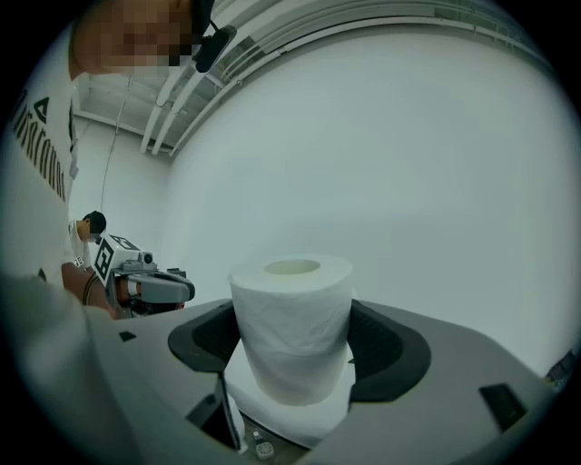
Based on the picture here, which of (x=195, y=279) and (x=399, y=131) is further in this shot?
(x=195, y=279)

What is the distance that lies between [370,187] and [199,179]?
3.349 ft

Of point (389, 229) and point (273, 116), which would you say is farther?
point (273, 116)

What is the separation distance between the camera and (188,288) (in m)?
0.155

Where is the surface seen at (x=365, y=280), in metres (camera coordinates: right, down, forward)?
(0.179, 0.122, 0.301)

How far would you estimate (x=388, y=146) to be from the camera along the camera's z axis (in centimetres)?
29.5

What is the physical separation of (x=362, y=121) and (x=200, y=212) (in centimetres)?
91.6

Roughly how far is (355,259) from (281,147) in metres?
0.461

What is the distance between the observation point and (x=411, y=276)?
9.77 inches

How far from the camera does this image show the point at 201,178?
79.9cm

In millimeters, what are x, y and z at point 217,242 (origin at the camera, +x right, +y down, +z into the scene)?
(-362, 57, 615)

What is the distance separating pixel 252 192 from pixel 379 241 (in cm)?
46.6

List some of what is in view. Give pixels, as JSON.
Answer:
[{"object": "toilet paper roll", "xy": [290, 327]}]

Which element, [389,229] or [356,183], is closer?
[389,229]

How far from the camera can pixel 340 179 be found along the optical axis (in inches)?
14.05

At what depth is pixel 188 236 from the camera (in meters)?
0.816

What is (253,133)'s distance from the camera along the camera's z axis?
0.574 meters

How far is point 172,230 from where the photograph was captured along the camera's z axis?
1042 millimetres
